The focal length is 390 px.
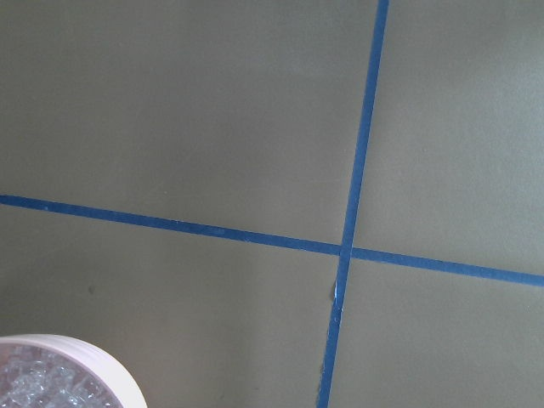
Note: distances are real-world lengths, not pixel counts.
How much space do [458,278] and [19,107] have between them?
0.45 metres

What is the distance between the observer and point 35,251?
1.237 ft

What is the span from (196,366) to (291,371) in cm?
9.0

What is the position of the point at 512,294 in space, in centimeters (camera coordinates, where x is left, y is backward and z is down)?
(-22.6, -36.9, 8.6)

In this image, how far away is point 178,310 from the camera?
0.37 meters

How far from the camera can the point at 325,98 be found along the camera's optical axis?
1.244 feet

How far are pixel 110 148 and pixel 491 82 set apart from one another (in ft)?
1.22

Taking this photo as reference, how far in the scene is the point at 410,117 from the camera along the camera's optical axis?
14.85 inches

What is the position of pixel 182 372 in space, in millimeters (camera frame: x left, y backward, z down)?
(85, -370, 160)

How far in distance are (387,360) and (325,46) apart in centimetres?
30.5

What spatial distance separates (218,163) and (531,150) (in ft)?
0.98

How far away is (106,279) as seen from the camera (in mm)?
375

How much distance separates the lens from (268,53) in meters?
0.38

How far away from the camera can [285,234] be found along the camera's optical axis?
1.227 ft

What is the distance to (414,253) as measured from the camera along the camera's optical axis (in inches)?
14.63

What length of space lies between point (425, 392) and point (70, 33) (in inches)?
19.08

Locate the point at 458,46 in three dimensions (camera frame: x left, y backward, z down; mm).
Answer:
(-179, -379, -151)

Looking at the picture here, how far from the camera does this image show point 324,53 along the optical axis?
15.01 inches
